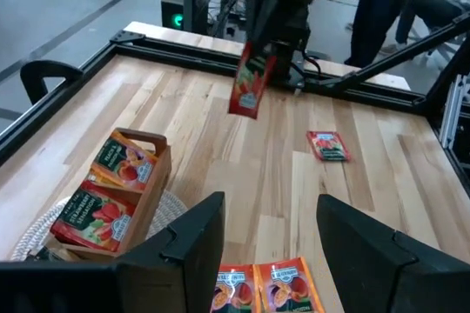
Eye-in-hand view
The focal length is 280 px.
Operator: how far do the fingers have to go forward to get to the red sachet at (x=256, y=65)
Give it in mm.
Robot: roughly 201 millimetres
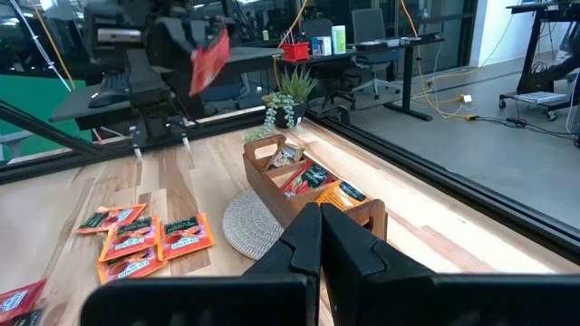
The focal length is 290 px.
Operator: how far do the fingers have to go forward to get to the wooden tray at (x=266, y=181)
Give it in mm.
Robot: roughly 254 millimetres
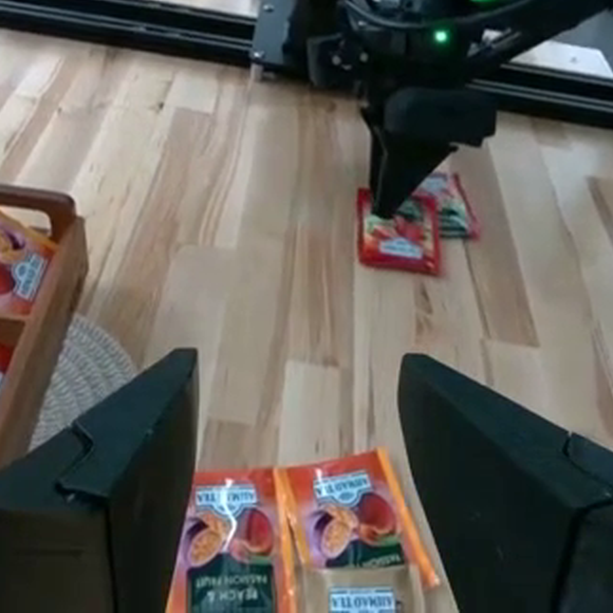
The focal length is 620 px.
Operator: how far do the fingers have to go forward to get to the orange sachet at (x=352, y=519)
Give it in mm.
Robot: roughly 165 millimetres
